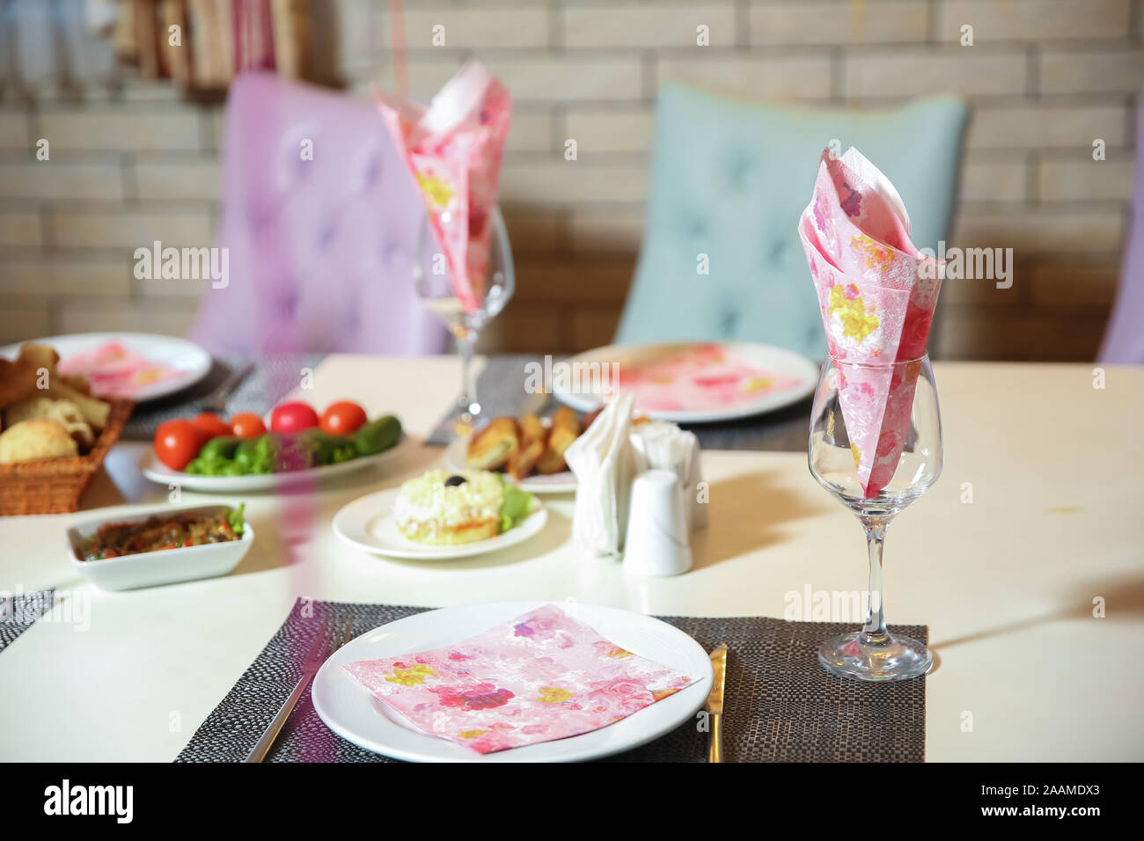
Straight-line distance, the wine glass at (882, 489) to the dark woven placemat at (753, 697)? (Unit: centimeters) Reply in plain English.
A string stretched from the wine glass at (882, 489) to the dark woven placemat at (753, 697) would measure 16.0 cm.
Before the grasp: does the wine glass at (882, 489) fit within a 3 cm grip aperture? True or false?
False
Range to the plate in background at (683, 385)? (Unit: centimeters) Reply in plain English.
From the lens, the plate in background at (683, 385) is about 194.7 cm away.
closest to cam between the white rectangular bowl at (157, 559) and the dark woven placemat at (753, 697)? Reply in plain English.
In this photo, of the white rectangular bowl at (157, 559) and the dark woven placemat at (753, 697), the one closer to the camera is the dark woven placemat.
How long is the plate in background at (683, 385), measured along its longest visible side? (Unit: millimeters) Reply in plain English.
End to end, the plate in background at (683, 385) spans about 269 mm.
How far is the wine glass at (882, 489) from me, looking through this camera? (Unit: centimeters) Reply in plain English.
In camera coordinates, the wine glass at (882, 489) has a depth of 125.4 cm.
